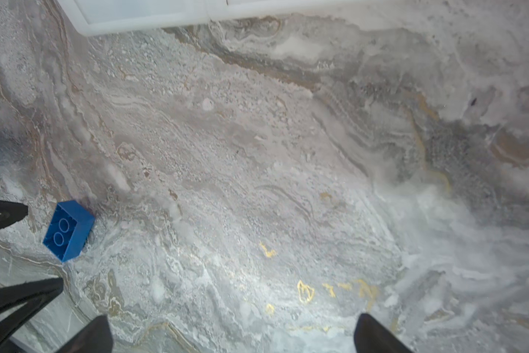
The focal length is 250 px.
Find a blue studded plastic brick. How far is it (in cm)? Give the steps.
Pixel: (71, 220)
Endpoints: (56, 256), (79, 204)
Span in pixels = √((79 − 56)² + (256 − 204)²) = 57 px
Actual span ≈ 5.5 cm
Distance = focal length × actual span ÷ span in pixels = 250 × 5.5 ÷ 57 = 24.1 cm
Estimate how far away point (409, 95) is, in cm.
17.1
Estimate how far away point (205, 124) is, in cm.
21.7
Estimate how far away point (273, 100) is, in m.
0.199
